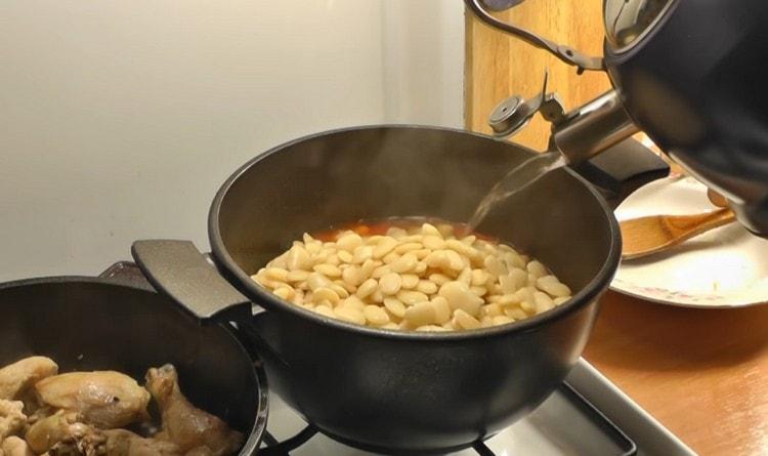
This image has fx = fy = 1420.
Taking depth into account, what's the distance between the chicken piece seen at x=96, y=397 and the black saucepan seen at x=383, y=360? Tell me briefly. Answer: Roughly 18.8 centimeters.
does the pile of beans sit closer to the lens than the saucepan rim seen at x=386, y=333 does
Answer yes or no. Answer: no
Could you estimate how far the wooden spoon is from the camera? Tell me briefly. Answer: Close to 110.0 centimeters.
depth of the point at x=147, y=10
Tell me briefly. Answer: Close to 100.7 centimeters.
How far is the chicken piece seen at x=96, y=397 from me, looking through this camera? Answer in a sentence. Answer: The camera is 85.6 centimeters from the chicken piece seen at x=96, y=397.
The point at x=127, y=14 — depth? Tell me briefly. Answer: 99.9 centimeters.
